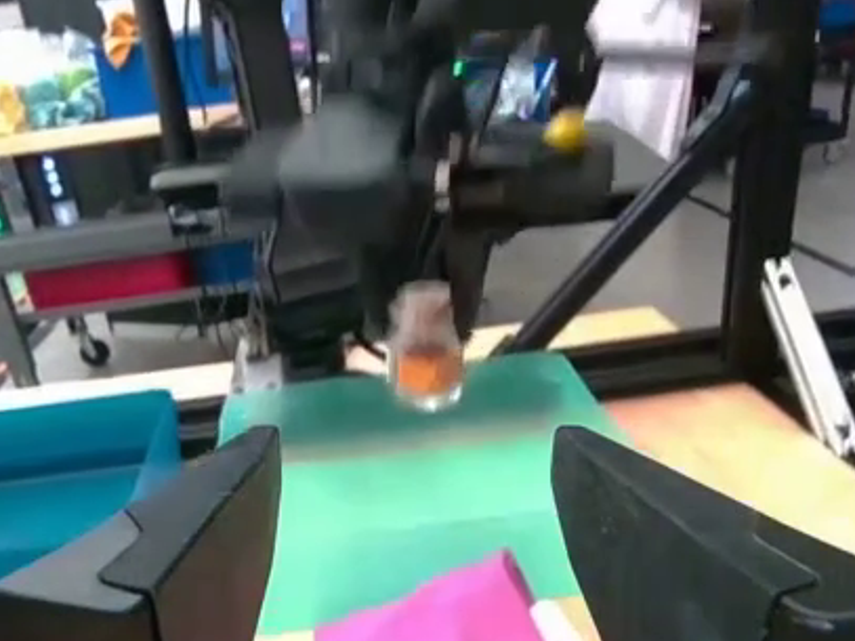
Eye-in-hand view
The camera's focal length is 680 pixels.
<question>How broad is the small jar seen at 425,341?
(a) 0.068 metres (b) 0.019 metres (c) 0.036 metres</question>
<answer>c</answer>
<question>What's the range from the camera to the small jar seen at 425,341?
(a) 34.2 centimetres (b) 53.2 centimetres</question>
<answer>a</answer>
